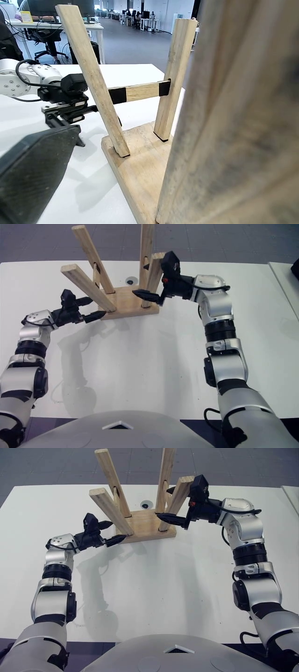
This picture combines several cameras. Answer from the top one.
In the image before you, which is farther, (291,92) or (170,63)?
(170,63)

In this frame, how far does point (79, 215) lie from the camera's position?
195 millimetres

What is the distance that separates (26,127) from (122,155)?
251mm

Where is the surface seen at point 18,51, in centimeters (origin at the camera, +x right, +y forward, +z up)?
(-80.7, 86.4, 42.2)

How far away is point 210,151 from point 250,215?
34 millimetres

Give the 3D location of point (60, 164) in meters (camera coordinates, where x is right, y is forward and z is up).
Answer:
(-0.048, 0.076, -0.024)

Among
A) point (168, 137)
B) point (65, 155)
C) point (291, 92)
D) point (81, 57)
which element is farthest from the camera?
point (168, 137)

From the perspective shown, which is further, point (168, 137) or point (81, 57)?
point (168, 137)

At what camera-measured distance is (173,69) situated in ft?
0.78

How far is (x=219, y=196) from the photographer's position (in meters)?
0.08

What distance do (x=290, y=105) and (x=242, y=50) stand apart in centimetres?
2.4

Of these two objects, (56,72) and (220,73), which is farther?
(56,72)

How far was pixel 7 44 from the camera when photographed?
2.588 feet

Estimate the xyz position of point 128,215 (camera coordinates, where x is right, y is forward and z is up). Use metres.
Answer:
(-0.029, 0.202, -0.135)

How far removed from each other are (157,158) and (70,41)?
0.718 ft

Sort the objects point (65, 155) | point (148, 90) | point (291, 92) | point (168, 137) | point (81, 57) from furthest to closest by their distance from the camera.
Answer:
point (168, 137), point (148, 90), point (81, 57), point (65, 155), point (291, 92)

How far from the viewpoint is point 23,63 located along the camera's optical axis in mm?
287

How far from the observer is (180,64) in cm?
22.8

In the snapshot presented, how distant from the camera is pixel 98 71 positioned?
0.596 ft

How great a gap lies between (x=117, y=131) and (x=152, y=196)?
0.11 m

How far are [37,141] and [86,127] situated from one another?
0.984ft

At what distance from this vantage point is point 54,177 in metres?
0.07

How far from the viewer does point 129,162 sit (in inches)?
9.83
